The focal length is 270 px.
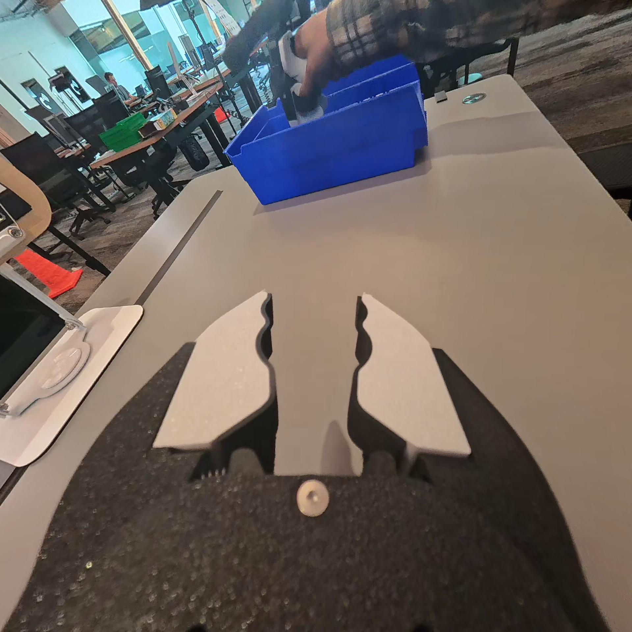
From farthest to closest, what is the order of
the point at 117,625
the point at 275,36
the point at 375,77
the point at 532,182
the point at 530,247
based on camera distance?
the point at 375,77 > the point at 275,36 > the point at 532,182 > the point at 530,247 > the point at 117,625

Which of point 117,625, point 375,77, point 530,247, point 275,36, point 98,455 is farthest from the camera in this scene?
point 375,77

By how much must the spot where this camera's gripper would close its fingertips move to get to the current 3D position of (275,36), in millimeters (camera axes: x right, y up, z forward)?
(-56, 384, 229)

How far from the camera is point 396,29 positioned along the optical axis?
32.2 cm

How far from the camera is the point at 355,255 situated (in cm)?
31.7

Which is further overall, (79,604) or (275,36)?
(275,36)

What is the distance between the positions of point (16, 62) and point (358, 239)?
786.9 cm

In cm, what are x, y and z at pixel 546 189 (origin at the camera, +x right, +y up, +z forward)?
(24.0, 13.1, 27.6)

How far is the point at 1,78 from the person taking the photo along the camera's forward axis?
4.395m

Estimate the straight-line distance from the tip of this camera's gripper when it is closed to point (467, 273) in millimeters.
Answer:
179

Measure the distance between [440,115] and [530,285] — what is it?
16.26 inches

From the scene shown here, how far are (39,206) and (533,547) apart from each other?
1.686 feet

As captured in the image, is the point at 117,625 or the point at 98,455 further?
the point at 98,455

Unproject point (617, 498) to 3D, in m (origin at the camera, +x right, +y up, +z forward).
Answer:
(0.152, -0.093, 0.134)

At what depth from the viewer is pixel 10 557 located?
0.232m

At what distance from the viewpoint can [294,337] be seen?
273 mm

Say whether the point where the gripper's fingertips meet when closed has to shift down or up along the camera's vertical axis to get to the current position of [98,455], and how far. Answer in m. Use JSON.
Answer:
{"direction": "down", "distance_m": 0.041}

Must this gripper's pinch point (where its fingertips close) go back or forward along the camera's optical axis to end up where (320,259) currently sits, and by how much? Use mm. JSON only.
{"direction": "forward", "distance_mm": 192}

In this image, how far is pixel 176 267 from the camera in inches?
18.09

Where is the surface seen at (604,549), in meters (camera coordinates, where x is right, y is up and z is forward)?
(0.138, -0.111, 0.126)

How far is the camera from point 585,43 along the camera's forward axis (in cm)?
201.8

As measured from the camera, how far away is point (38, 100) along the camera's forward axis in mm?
4653

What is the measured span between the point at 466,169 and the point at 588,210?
0.147m

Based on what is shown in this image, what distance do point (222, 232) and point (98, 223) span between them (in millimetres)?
4378

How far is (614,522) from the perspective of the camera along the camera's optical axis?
130mm

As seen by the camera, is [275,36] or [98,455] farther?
[275,36]

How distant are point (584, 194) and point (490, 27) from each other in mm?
230
